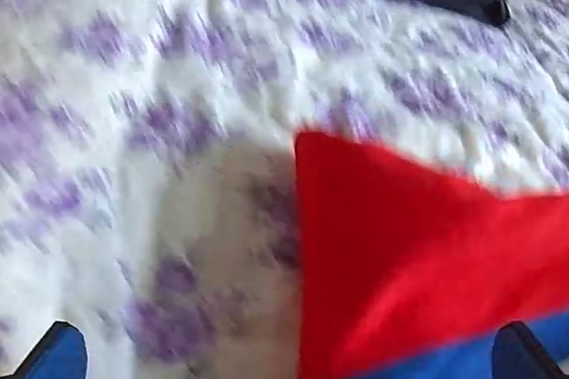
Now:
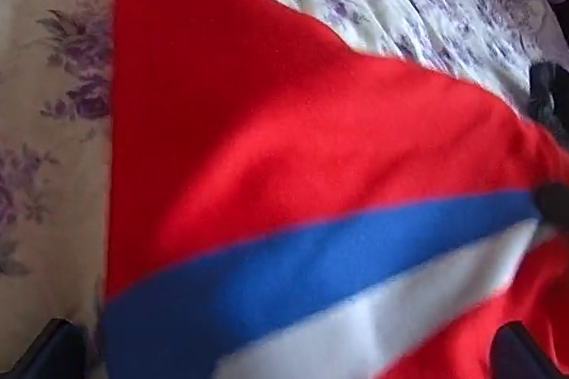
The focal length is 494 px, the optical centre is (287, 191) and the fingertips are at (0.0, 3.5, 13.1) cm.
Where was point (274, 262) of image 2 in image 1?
[420, 374]
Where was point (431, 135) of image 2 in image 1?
[560, 254]
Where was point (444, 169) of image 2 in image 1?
out of view
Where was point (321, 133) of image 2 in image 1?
[459, 270]
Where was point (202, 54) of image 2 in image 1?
[366, 221]
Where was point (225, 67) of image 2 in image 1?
[384, 230]
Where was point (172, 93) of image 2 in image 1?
[344, 251]
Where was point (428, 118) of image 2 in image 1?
[557, 240]
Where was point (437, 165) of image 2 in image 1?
[566, 279]
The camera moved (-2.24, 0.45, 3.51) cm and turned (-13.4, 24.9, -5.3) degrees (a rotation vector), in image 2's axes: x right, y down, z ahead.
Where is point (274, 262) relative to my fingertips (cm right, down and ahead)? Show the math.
Match in image 1: (420, 374)
Lens distortion: too large to triangulate
Estimated depth ~ 9.7 cm
Right of the camera = (x - centre x) * depth / focal length = (274 - 287) * 9.7 / 494 = -0.3 cm
Down from the camera = (y - centre y) * depth / focal length = (262 - 191) * 9.7 / 494 = 1.4 cm
From the fingertips = (right, down, depth) - fingertips = (-0.3, 1.4, 9.7) - (0.0, 3.5, 13.1) = (-0.3, -2.1, -3.4) cm
Between the fingers? no
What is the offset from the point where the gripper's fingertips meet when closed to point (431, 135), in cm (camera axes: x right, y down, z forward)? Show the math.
Match in image 1: (560, 254)
Lens distortion: too large to triangulate
Estimated depth ~ 14.6 cm
Right of the camera ~ 4.4 cm
Down from the camera ~ -1.7 cm
From the fingertips = (right, down, depth) - fingertips = (4.4, -1.7, 14.6) - (0.0, 3.5, 13.1) = (4.4, -5.2, 1.5) cm
Between the fingers? no
